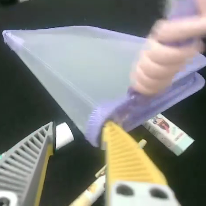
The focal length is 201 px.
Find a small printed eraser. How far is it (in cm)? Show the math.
Pixel: (163, 128)
Opposite edges: (161, 142), (175, 125)
Size in pixels = sqrt((175 - 161)**2 + (142 - 125)**2) = 22 px
Actual size ~ 2.3 cm
Distance from the camera = focal length * actual size / size in pixels = 201 * 2.3 / 22 = 21.0 cm
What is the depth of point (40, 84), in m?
0.276
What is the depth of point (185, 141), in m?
0.197
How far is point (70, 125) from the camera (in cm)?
22.9
